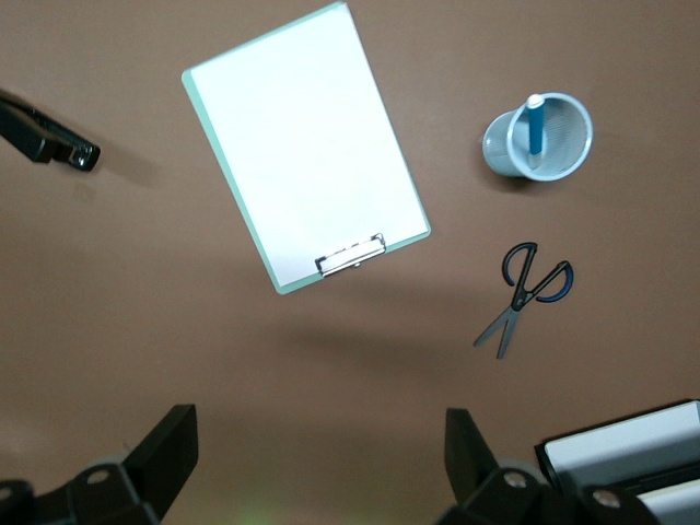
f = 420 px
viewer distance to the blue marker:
456 mm.
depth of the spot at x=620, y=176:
542 mm.
